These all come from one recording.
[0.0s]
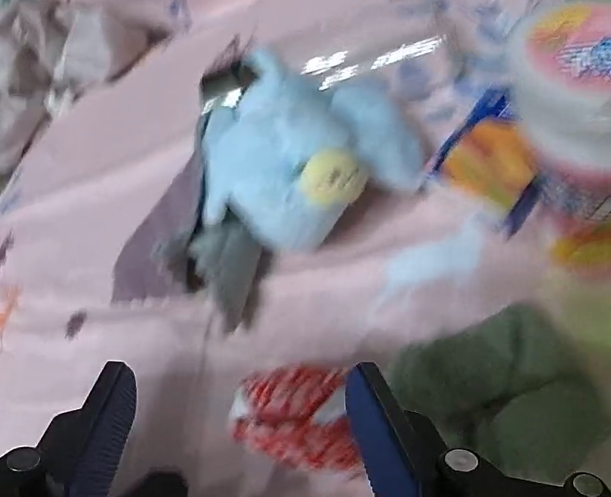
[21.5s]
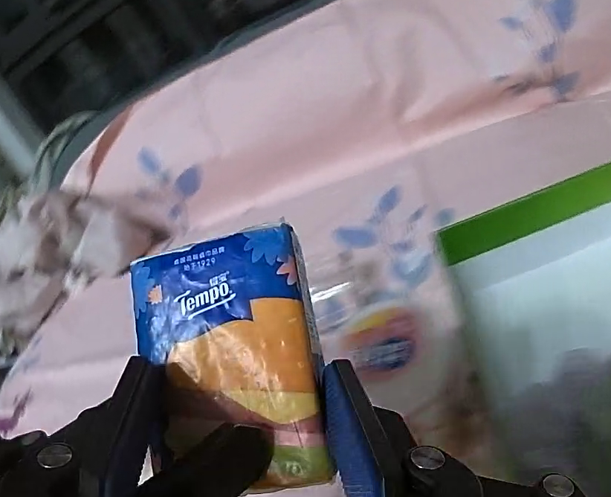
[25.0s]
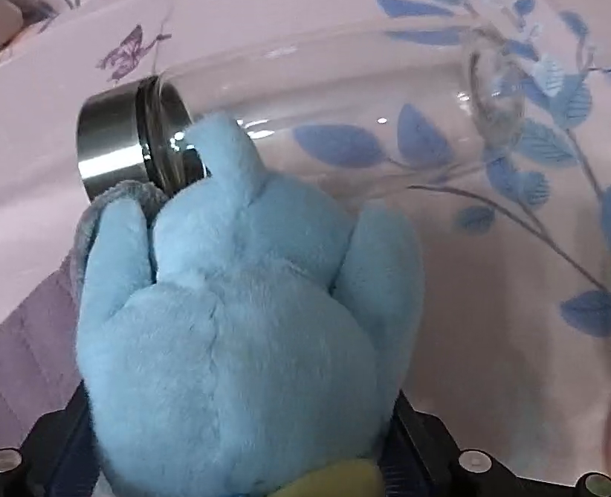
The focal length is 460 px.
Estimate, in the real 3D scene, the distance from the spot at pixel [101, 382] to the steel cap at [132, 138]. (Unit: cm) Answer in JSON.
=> {"value_cm": 9.3}
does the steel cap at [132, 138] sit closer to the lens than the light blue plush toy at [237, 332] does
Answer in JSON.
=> {"value": false}
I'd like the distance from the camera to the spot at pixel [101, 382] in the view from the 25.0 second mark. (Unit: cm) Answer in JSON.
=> {"value_cm": 8.6}
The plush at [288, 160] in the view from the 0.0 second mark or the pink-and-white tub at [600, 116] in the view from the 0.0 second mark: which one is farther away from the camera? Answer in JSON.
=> {"value": "plush"}
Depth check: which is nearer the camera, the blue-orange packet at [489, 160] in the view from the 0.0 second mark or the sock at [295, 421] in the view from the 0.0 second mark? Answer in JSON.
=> {"value": "sock"}
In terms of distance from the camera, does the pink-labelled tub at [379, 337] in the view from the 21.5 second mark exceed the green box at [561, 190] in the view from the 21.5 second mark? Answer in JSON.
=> {"value": false}
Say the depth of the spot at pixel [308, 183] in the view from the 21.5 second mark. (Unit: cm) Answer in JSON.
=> {"value_cm": 64.1}
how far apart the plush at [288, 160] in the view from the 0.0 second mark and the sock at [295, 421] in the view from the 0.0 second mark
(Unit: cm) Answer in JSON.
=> {"value_cm": 10.6}
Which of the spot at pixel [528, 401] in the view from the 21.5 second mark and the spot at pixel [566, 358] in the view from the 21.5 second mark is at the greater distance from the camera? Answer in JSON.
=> {"value": "spot at pixel [566, 358] in the view from the 21.5 second mark"}
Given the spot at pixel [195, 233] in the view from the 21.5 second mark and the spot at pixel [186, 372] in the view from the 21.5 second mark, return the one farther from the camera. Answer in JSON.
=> {"value": "spot at pixel [195, 233] in the view from the 21.5 second mark"}
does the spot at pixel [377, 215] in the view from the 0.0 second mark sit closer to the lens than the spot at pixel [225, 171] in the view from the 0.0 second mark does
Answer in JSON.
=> {"value": false}
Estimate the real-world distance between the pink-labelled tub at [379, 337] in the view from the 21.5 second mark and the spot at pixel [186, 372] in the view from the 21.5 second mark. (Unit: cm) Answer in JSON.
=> {"value_cm": 13.4}
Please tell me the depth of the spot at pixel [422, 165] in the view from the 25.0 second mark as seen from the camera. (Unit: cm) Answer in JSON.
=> {"value_cm": 19.4}
